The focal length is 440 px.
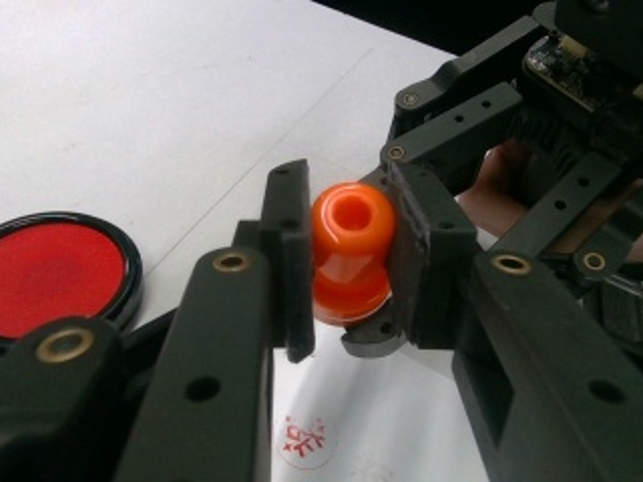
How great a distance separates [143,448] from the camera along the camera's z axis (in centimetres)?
4.6

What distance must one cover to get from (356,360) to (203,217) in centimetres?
10.3

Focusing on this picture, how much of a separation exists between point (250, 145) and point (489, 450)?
0.229m

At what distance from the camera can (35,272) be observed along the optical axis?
166 mm

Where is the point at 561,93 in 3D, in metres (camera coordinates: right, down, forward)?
(0.070, -0.043, 0.128)

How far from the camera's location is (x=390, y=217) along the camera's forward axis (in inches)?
4.03

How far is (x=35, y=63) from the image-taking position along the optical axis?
277 mm

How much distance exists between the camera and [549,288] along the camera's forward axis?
0.071 metres

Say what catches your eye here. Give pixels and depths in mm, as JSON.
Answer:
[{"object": "orange stamp", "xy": [350, 250], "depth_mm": 99}]

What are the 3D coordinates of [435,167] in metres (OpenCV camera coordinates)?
(0.037, -0.024, 0.142)

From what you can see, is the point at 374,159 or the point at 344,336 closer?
the point at 344,336

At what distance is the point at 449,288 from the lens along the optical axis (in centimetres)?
8.7

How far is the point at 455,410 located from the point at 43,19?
374mm

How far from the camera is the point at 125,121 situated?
0.846 ft

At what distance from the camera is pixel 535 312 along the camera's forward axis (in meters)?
0.066

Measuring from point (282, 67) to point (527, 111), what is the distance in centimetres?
24.9

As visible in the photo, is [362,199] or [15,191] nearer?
[362,199]

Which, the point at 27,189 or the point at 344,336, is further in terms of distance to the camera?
the point at 27,189
